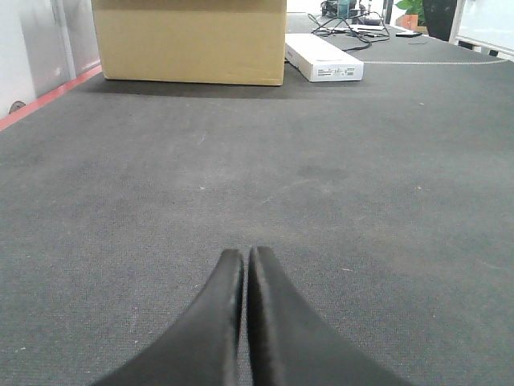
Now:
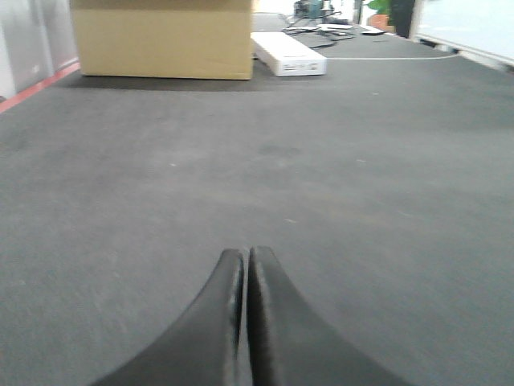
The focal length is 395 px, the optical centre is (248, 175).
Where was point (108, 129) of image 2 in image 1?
[130, 141]
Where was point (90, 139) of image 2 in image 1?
[111, 154]
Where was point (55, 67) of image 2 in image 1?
[77, 69]
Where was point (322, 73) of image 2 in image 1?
[359, 79]
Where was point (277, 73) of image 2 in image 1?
[310, 78]
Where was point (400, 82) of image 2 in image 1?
[447, 90]
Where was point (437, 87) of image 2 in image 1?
[490, 97]
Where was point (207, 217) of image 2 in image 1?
hidden
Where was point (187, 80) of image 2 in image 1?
[214, 86]
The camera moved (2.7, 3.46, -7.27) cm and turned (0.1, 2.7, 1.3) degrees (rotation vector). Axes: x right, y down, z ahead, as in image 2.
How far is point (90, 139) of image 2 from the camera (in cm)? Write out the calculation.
Same point in image 1: (111, 154)
Lens distortion: small
Without the rotation = (111, 154) rotated by (-0.1, -2.7, -1.3) degrees = (89, 158)
Disparity in y = 158 - 139 = 19 px
Pixels from centre = 158 - 175 = -17 px
Depth = (focal length * move down - pixels from centre * move ahead) / disparity = (395 * 3.46 - (-17) * (-7.27)) / 19 = (1366.7 - 123.59) / 19 = 1243.11 / 19 = 65.4 cm
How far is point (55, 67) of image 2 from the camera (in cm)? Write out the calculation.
Same point in image 1: (77, 69)
Lens distortion: small
Without the rotation = (77, 69) rotated by (-0.1, -2.7, -1.3) degrees = (52, 72)
Disparity in y = 72 - 67 = 5 px, too small to triangulate
Depth ≈ 119.5 cm
